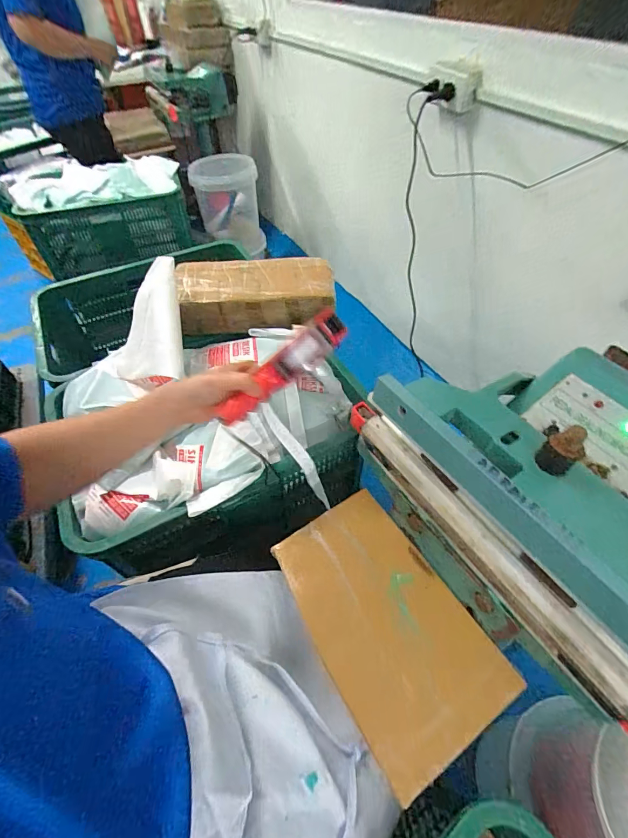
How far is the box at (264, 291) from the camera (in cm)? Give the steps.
Endpoints: (178, 299), (335, 292)
Actual size ~ 32.3 cm
Apparent size = sqrt((335 - 178)**2 + (299 - 292)**2) = 157 px
Focal length ~ 380 px
Depth = focal length * actual size / apparent size = 380 * 32.3 / 157 = 78.2 cm
